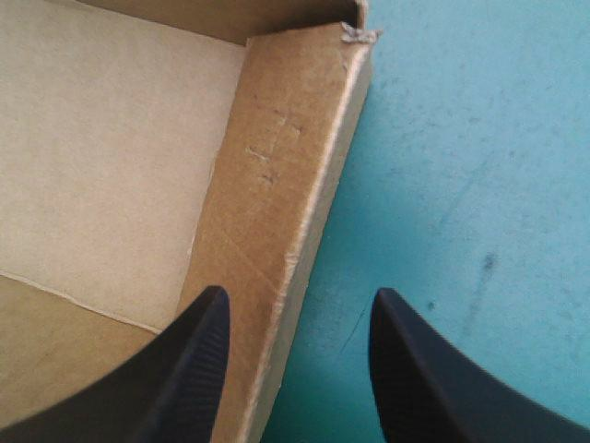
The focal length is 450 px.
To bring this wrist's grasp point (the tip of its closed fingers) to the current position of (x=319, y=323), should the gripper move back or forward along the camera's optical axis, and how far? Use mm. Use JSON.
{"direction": "forward", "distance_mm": 137}

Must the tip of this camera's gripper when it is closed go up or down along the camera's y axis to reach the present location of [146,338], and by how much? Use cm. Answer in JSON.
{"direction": "down", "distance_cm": 4.8}

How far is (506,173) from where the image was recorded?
0.791 ft

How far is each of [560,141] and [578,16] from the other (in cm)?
6.5

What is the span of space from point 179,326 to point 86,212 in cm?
21.1

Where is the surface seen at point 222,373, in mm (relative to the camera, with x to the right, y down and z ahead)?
(-18, 43, 113)

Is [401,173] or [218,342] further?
[401,173]

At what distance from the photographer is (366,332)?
0.835ft

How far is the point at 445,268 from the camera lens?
0.25m

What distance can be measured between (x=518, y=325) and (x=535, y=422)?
0.20 meters

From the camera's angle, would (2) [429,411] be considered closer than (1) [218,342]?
Yes

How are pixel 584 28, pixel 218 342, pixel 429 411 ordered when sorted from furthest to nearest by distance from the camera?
pixel 584 28 > pixel 218 342 > pixel 429 411

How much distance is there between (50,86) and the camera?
0.28 meters

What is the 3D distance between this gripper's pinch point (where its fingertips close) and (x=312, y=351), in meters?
0.15

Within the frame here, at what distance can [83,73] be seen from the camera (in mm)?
276

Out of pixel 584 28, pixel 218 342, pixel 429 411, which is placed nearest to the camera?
pixel 429 411

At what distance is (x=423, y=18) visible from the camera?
247 millimetres

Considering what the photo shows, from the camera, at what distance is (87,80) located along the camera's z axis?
0.28m

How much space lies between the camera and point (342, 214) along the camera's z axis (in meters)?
0.26

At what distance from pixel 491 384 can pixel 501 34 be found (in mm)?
215

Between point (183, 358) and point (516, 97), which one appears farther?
point (516, 97)

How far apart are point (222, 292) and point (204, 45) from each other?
0.19 metres

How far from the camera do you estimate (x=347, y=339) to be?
25.6cm

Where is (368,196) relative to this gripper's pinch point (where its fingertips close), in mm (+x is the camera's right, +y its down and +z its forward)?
(40, -34, 131)

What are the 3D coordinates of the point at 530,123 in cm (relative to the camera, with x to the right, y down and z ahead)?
(12.3, -4.0, 23.9)

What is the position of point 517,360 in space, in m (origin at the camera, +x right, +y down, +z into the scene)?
(0.117, 0.084, 0.242)
